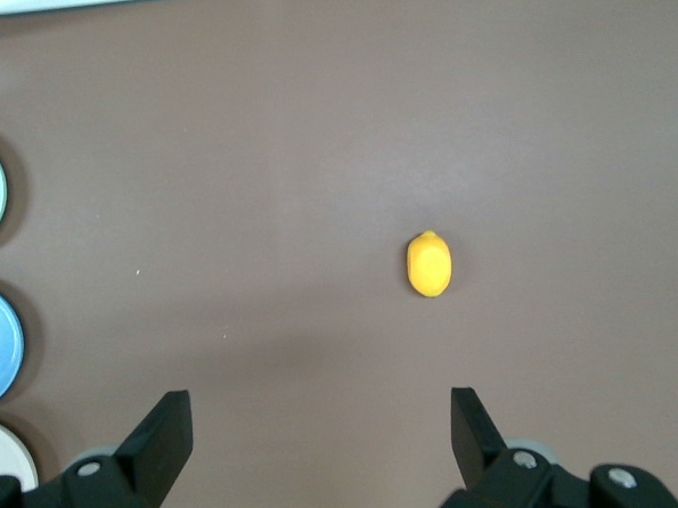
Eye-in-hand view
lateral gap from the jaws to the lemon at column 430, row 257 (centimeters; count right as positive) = 12.2
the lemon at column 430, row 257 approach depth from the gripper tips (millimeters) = 430
